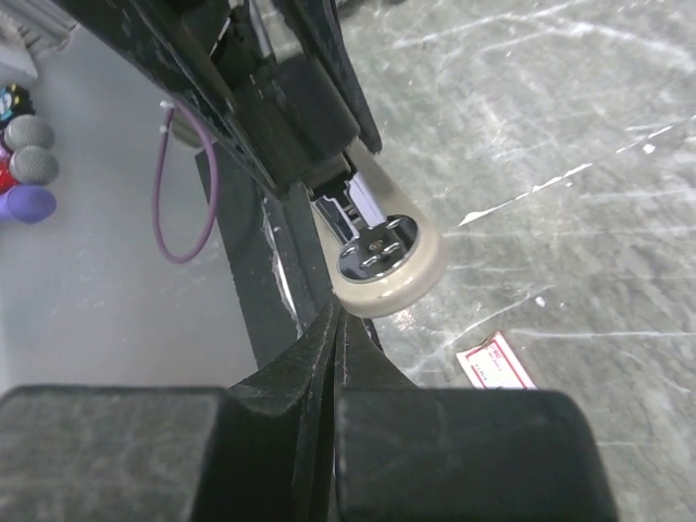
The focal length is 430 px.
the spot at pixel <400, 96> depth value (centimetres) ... 41
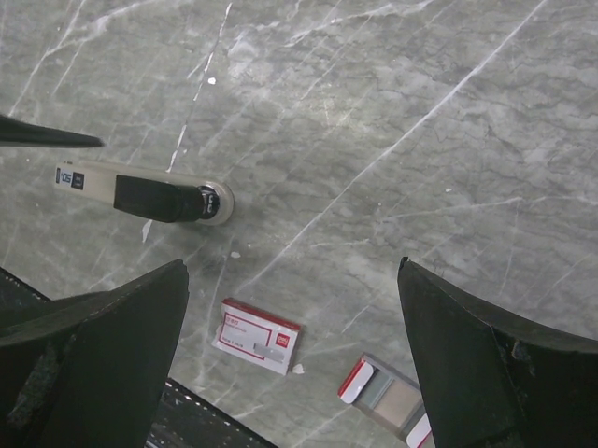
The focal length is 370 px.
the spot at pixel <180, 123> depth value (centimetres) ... 31
